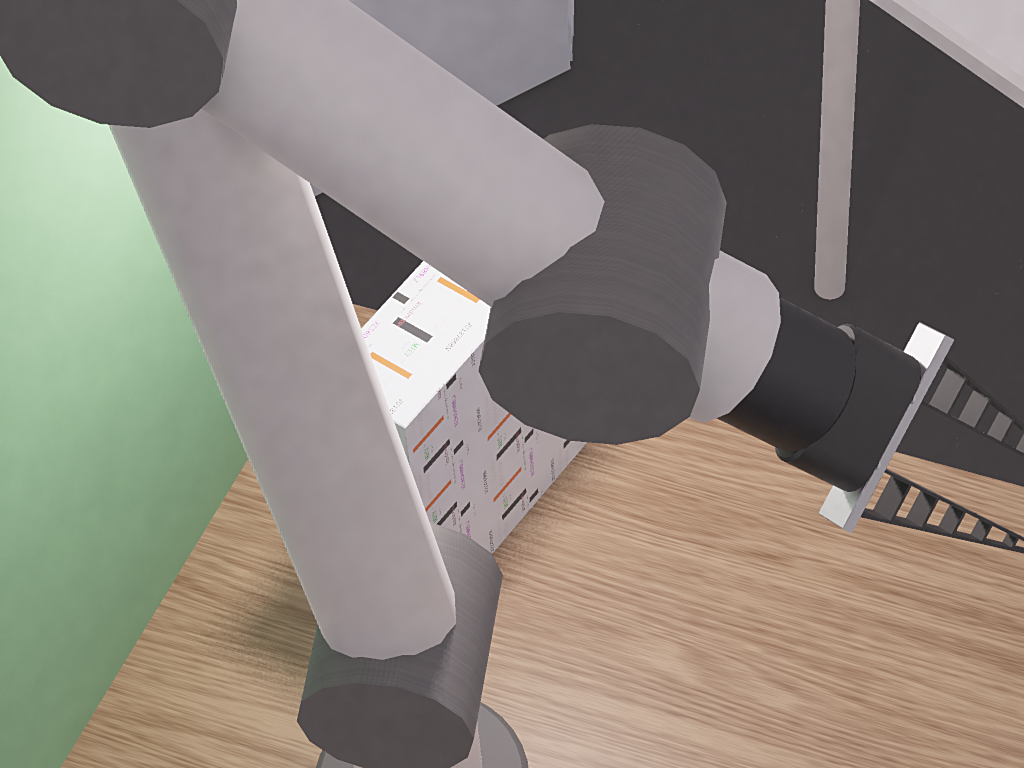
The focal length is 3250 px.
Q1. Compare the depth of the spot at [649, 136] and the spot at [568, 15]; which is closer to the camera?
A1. the spot at [649, 136]

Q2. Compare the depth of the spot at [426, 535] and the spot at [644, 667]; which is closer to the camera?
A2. the spot at [426, 535]

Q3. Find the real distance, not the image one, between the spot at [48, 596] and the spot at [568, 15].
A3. approx. 4.6 feet

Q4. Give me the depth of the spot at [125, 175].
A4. approx. 5.7 feet

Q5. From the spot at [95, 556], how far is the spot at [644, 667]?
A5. approx. 1.1 feet

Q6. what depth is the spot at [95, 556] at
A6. approx. 6.1 feet

